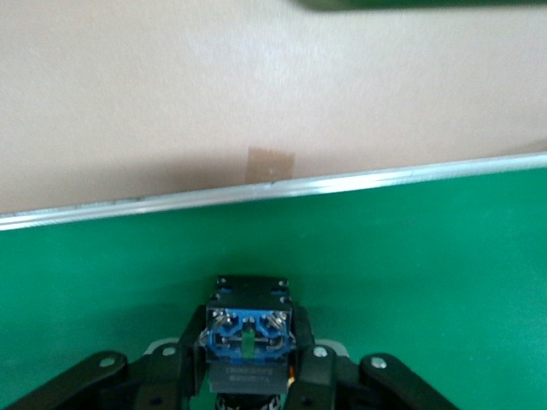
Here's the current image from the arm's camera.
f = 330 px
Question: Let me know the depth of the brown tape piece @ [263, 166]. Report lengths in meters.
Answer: 0.209 m

